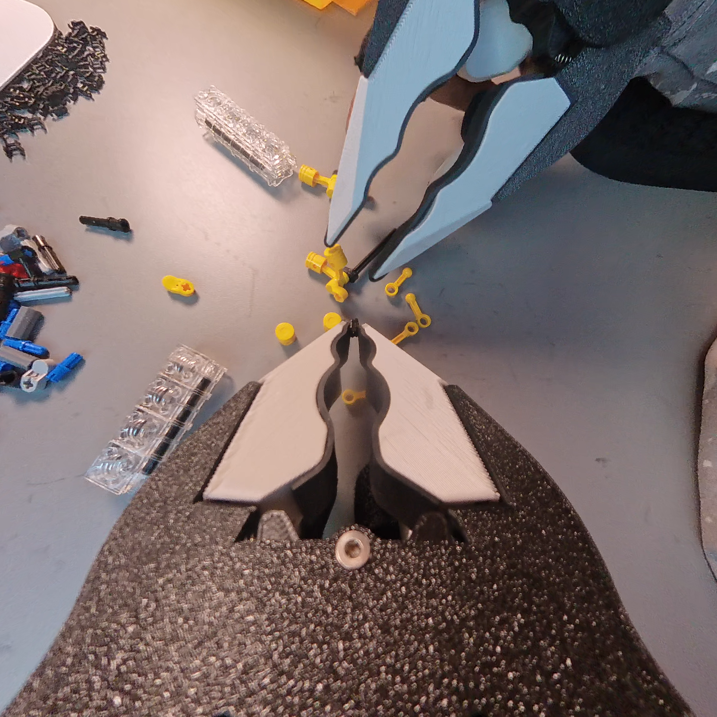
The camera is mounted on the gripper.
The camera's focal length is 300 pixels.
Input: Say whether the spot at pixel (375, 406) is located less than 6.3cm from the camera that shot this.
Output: no
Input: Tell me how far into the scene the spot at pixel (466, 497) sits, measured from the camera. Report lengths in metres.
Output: Looks like 0.06m.
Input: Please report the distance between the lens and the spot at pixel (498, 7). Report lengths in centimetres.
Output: The depth is 11cm.
